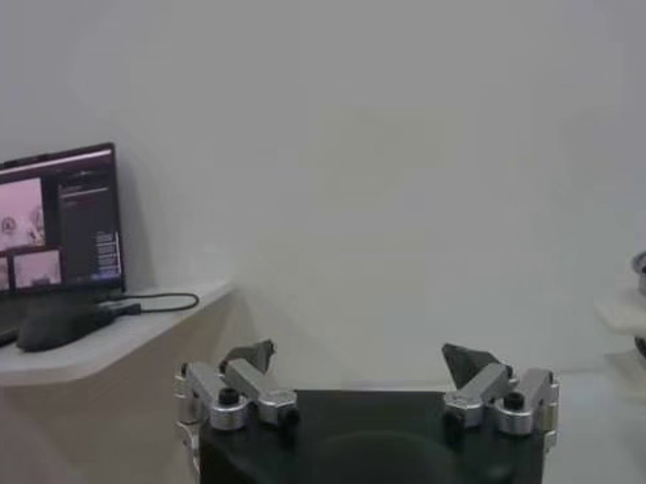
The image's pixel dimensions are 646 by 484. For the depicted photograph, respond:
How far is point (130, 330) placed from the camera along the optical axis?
0.498 m

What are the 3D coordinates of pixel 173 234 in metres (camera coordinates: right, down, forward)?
(-0.252, -0.012, 0.742)

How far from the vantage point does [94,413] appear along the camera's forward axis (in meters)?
0.808

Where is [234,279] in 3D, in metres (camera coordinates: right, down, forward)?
(-0.146, 0.062, 0.728)

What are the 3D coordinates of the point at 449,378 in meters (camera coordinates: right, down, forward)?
(0.202, 0.216, 0.679)

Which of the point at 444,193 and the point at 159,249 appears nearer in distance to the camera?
the point at 444,193

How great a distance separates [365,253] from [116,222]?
40.5 centimetres

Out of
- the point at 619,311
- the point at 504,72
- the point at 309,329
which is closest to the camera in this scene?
the point at 619,311

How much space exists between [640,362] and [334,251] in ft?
1.402

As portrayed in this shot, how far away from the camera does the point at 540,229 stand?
0.631m

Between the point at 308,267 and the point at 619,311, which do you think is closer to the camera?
the point at 619,311

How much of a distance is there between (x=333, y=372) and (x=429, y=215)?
0.986ft

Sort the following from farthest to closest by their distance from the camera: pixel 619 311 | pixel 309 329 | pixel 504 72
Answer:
pixel 309 329 → pixel 504 72 → pixel 619 311

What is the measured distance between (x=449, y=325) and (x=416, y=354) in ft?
0.231

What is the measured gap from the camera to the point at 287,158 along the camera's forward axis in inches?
27.28

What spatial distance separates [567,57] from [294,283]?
52.9 cm

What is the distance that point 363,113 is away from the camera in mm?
664

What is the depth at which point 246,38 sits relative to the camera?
0.688 m

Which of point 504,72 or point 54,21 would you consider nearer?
point 504,72

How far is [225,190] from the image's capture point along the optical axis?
0.717 metres

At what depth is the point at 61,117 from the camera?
2.499 ft

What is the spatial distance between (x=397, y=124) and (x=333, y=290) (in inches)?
10.93

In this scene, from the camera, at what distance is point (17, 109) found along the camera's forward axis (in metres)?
0.776
